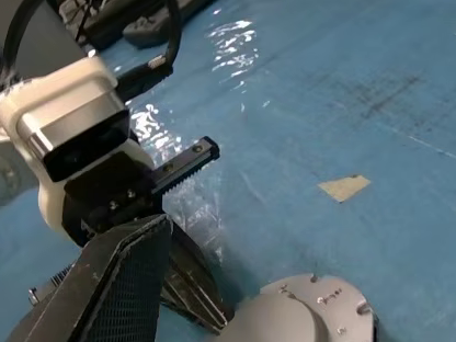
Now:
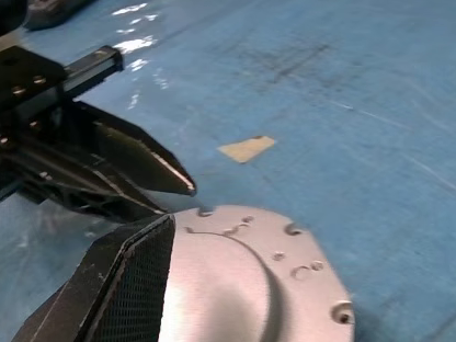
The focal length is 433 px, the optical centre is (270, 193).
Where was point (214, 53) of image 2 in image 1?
[308, 81]
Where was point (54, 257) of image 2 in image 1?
hidden
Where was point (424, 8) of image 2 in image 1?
out of view
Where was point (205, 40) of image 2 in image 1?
[299, 65]
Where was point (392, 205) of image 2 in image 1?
out of view
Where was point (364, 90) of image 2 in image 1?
[453, 131]
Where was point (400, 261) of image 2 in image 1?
out of view
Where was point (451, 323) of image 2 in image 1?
out of view
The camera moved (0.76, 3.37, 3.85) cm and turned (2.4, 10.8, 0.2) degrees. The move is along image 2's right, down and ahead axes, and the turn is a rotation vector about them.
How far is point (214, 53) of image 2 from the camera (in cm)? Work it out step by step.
Same point in image 1: (308, 81)
Lens distortion: small
Without the rotation = (308, 81) rotated by (-2.4, -10.8, -0.2) degrees = (226, 100)
Parallax in y = 100 - 53 = 47 px
Pixels from centre = 100 - 193 = -93 px
Depth = (focal length × move down - pixels from centre × move ahead) / parallax = (433 × 3.37 - (-93) × 3.85) / 47 = (1459.21 - (-358.05)) / 47 = 1817.26 / 47 = 38.7 cm
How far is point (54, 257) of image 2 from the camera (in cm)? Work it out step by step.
Same point in image 1: hidden, so can't triangulate
Depth by eye ≈ 22.2 cm
